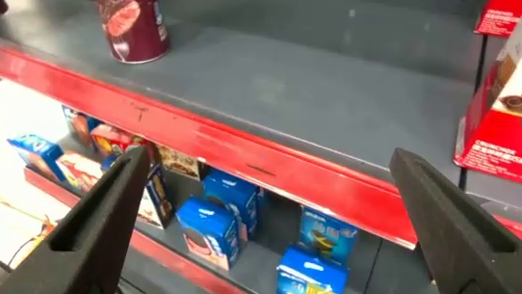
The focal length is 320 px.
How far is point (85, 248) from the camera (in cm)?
7.6
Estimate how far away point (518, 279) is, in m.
0.070
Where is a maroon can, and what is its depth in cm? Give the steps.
Position in the image: (130, 13)
Endpoints: (105, 32), (162, 16)
Apparent span = sqrt((162 - 105)**2 + (32 - 16)**2) = 59 px
Real span ~ 5.9 cm
Depth = focal length * real span / apparent span = 320 * 5.9 / 59 = 32.0 cm
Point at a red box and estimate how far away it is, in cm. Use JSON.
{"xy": [508, 11], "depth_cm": 30.9}
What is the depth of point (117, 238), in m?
0.092
